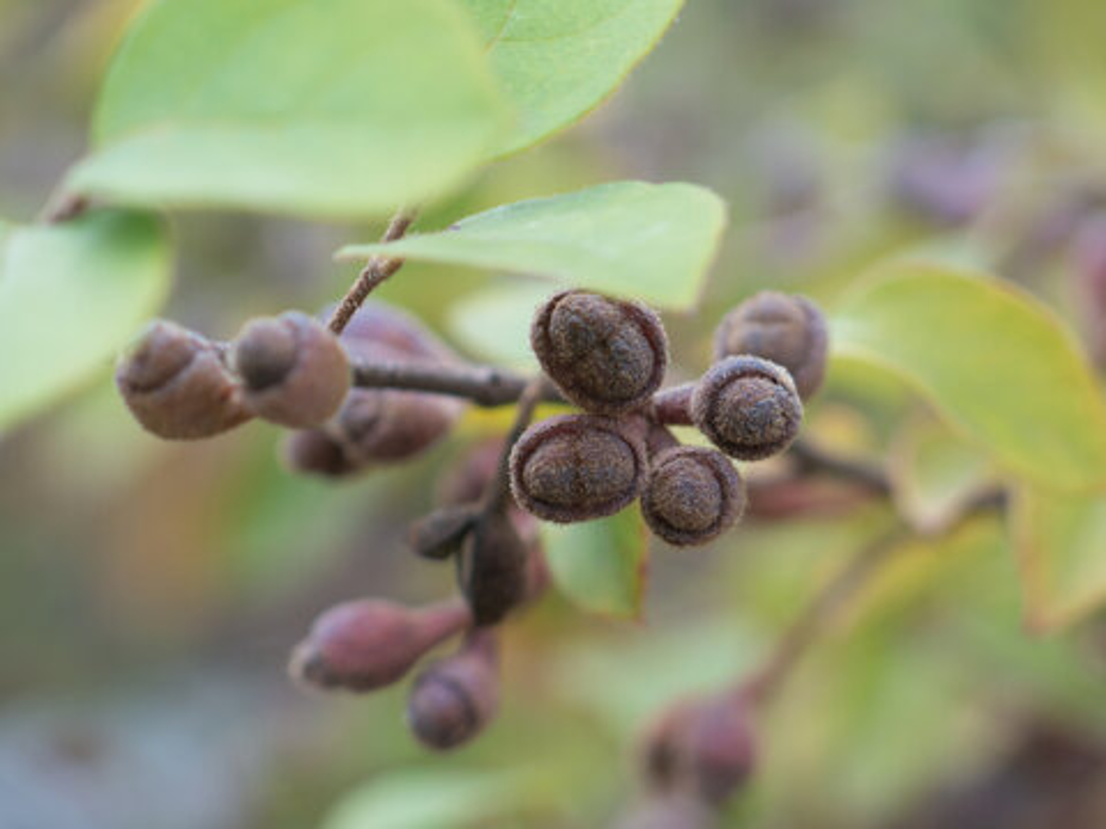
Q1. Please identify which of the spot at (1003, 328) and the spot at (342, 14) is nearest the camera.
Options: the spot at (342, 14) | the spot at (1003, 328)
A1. the spot at (342, 14)

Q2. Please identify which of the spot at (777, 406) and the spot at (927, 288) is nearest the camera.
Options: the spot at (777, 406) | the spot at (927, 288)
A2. the spot at (777, 406)

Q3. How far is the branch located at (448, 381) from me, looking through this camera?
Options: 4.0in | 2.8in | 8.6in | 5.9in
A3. 5.9in

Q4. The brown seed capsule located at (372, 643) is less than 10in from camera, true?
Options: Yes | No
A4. Yes

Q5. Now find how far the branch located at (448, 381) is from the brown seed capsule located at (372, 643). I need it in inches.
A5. 0.8in

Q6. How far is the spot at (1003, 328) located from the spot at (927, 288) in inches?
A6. 0.3in

